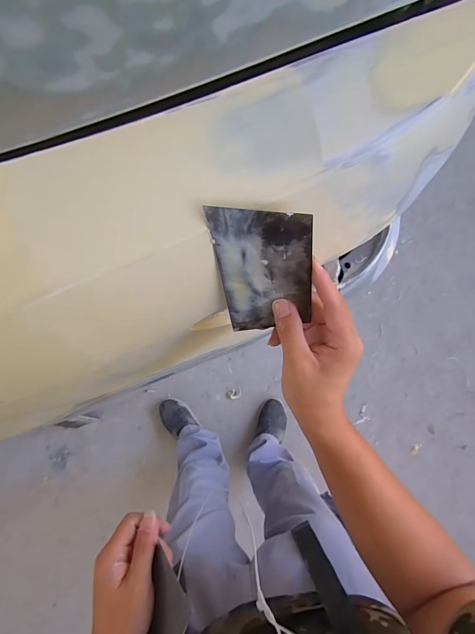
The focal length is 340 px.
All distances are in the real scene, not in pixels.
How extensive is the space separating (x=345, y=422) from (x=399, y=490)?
9.9 cm

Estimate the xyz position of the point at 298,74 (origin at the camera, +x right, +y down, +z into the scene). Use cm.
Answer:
(4.2, -16.5, 23.4)

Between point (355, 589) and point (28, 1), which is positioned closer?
point (28, 1)

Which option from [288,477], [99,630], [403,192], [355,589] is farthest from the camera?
[288,477]

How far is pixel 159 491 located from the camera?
1242 mm

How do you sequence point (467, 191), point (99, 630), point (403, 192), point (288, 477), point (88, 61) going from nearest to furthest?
1. point (88, 61)
2. point (403, 192)
3. point (99, 630)
4. point (288, 477)
5. point (467, 191)

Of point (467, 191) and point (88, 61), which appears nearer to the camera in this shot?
point (88, 61)

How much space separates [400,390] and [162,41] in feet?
4.138

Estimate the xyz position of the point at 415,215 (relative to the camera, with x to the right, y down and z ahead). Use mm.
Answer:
(623, -353, 1205)

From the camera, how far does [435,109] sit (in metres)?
0.248

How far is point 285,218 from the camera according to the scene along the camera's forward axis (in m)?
0.244

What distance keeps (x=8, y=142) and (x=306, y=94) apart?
0.197 m

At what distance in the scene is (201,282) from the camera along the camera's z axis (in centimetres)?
28.6

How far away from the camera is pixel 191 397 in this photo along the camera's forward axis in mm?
1231

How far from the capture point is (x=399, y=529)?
33.0 cm

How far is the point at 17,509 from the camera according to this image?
1.207 metres

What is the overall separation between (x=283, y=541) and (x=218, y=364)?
2.396ft

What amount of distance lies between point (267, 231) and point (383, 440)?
1213mm

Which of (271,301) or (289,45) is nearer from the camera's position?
(289,45)

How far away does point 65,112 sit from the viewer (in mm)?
219

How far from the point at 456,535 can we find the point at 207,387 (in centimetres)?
102.2

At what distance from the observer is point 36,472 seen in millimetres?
1231

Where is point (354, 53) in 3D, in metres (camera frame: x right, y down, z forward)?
(0.080, -0.180, 0.235)
